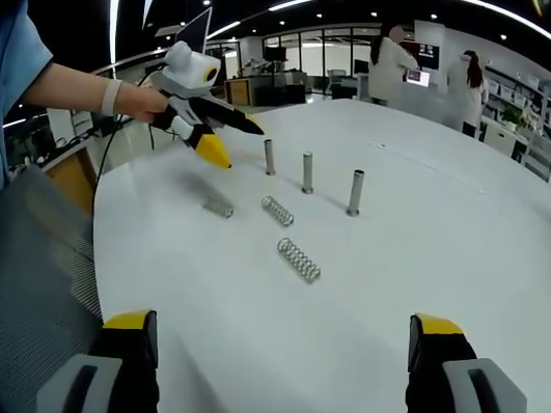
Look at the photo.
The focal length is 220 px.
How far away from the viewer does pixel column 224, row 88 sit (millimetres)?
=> 4984 millimetres.
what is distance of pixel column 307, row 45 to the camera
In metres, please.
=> 4.982 metres.
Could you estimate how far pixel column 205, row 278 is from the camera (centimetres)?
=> 20.1 centimetres.
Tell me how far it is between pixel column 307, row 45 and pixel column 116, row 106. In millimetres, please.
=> 6597 millimetres.
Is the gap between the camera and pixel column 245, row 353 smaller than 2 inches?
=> No.
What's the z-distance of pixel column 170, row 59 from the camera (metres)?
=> 0.221 metres.
